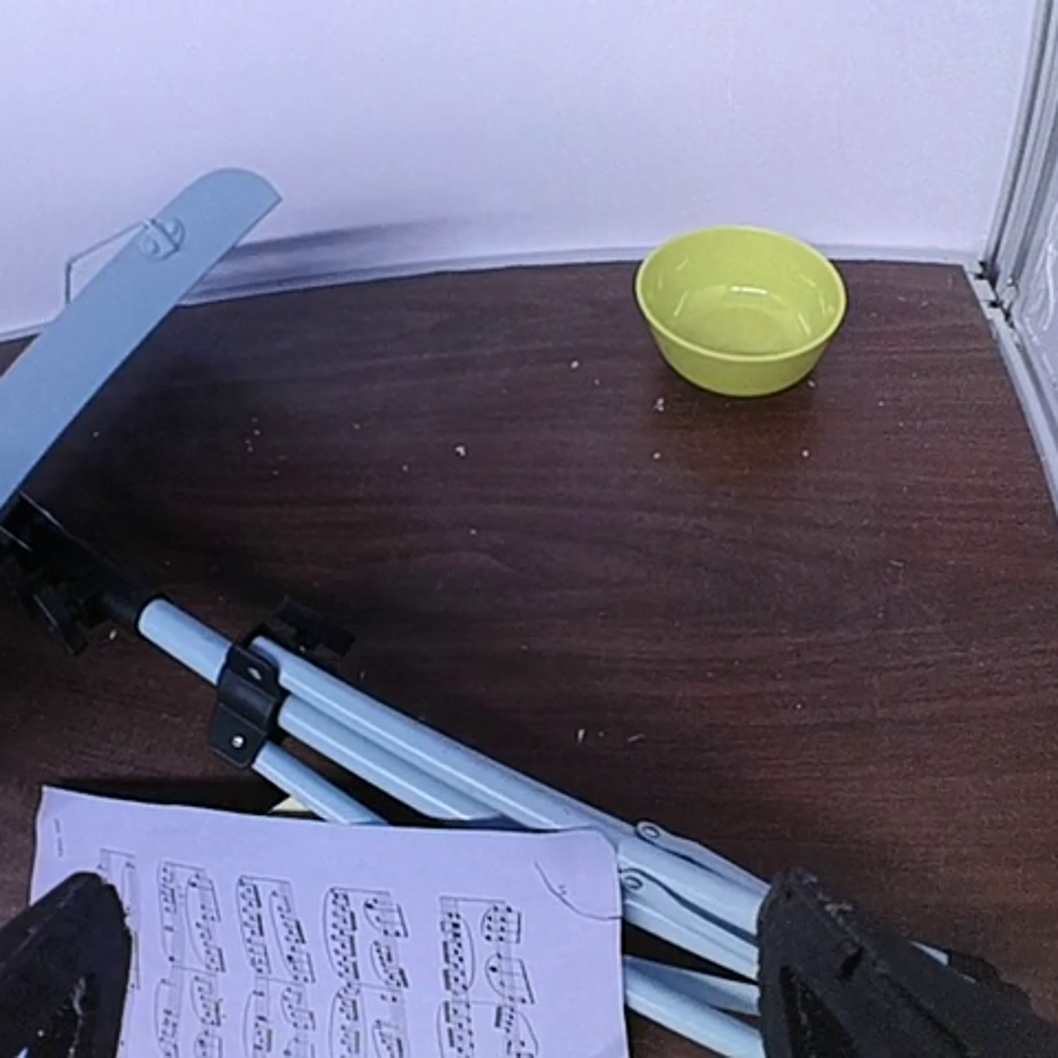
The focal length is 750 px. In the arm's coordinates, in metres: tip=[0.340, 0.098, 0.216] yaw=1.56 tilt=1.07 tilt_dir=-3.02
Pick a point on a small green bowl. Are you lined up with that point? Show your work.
Small green bowl: at (741, 303)
Going straight down, the gripper lands at: (562, 967)
Offset right in the image ≈ 0.142 m
Offset up in the image ≈ 0.325 m
Image right, in the arm's axes = (cos(yaw), sin(yaw)) = (cos(1.56), sin(1.56)) = (0.011, 1.000)
Image up, in the arm's axes = (-sin(yaw), cos(yaw)) = (-1.000, 0.011)
Move = offset right · image right + offset up · image up = 0.142 · (0.011, 1.000) + 0.325 · (-1.000, 0.011) = (-0.323, 0.146) m
Goal = tip + move = (0.340, 0.098) + (-0.323, 0.146) = (0.017, 0.244) m
Length of the move = √((-0.323)² + 0.146²) = 0.354 m
Lined up (within 0.02 m)? 0.354 ≥ 0.02, so no
